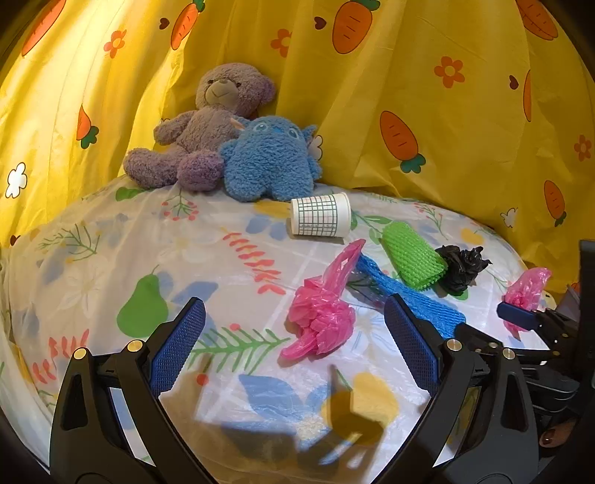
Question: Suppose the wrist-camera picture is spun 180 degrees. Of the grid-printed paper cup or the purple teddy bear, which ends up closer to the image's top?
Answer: The grid-printed paper cup.

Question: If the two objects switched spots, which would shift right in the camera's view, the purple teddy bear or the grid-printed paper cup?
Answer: The purple teddy bear.

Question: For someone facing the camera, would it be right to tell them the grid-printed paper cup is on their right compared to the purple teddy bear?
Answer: No.

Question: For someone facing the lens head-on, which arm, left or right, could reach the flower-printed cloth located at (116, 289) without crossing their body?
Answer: Right.

